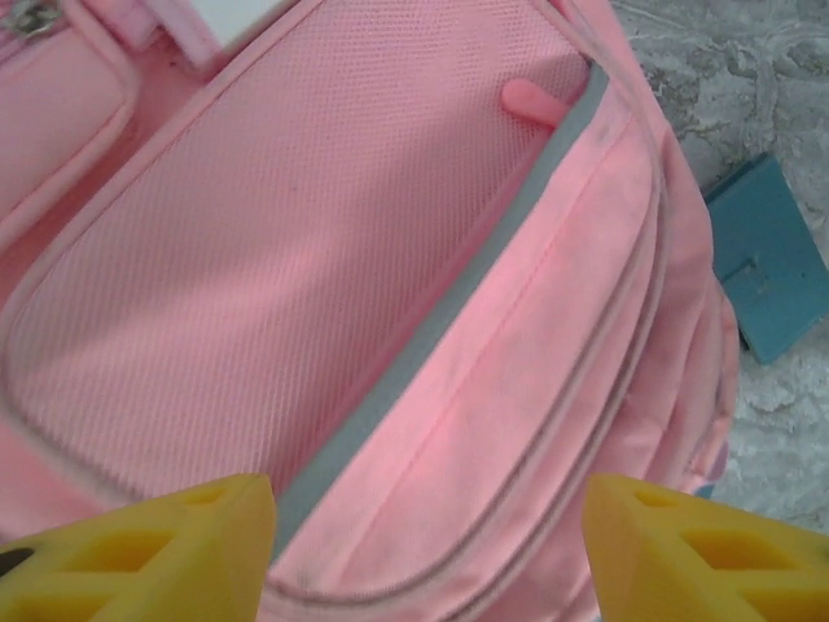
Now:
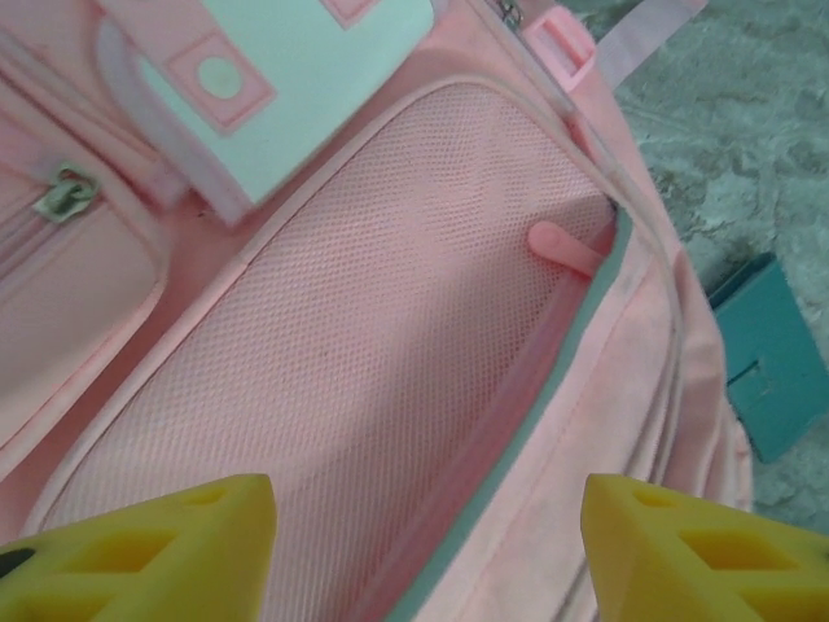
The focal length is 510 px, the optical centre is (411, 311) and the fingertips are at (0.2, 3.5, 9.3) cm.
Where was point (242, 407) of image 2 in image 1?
[211, 235]
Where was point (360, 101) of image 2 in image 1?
out of view
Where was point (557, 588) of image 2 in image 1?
[532, 420]
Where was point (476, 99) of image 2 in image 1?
out of view
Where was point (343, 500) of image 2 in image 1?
[313, 328]
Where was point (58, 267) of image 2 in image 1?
[26, 78]
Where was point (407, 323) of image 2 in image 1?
[378, 168]
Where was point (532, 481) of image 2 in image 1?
[503, 313]
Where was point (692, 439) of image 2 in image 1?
[676, 311]
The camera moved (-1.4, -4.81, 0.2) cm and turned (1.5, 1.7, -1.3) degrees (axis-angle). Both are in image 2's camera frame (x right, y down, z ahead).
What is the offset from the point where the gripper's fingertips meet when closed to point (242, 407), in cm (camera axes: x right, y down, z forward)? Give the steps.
Match in image 1: (211, 235)
Lens distortion: small
With the camera's turn undone = (211, 235) rotated by (-1.5, -1.7, 1.3) degrees = (196, 243)
Disparity in y = 243 - 407 = -164 px
Pixels from centre = 243 - 311 = -68 px
Depth = (focal length * move down - pixels from centre * move ahead) / disparity = (510 * (-4.81) - (-68) * 0.2) / (-164) = (-2453.1 - (-13.6)) / (-164) = -2439.5 / (-164) = 14.9 cm
Right of the camera = (x - centre x) * depth / focal length = (242 - 411) * 14.9 / 510 = -4.9 cm
Down from the camera = (y - centre y) * depth / focal length = (407 - 311) * 14.9 / 510 = 2.8 cm
Offset = (right, down, depth) - fingertips = (-4.9, 2.8, 14.9) - (0.2, 3.5, 9.3) = (-5.1, -0.7, 5.6) cm
If I closed now, would that point be between the fingertips? no
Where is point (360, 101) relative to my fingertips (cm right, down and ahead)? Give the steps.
Match in image 1: out of view, so can't triangulate
Depth by eye ~ 17.8 cm
Right of the camera = (x - centre x) * depth / focal length = (360 - 411) * 17.8 / 510 = -1.8 cm
Down from the camera = (y - centre y) * depth / focal length = (101 - 311) * 17.8 / 510 = -7.3 cm
Offset = (right, down, depth) - fingertips = (-1.8, -7.3, 17.8) - (0.2, 3.5, 9.3) = (-2.0, -10.8, 8.5) cm
If I closed now, would that point be between the fingertips? no
